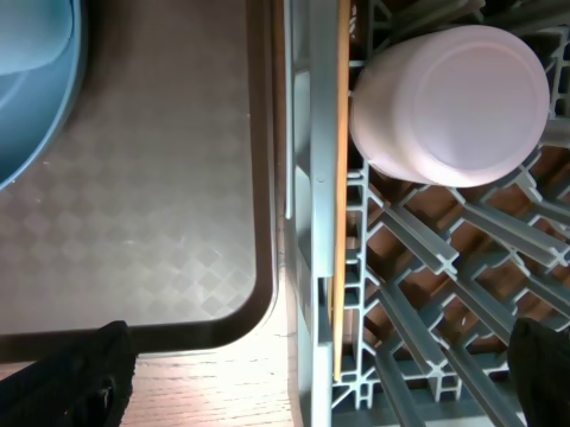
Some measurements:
Input: how far do the fingers have to go forward to get to the light blue cup located at 2,37
Give it in cm. Answer in JSON.
Output: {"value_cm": 8.2}
Input: Looking at this frame, should the TCP go left to align with the light blue cup located at 2,37? Answer in JSON.
Output: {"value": true}
Input: Work out whether, in its camera frame, the gripper shifts up or down to point straight at the light blue cup located at 2,37. Answer in JSON.
Output: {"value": "up"}
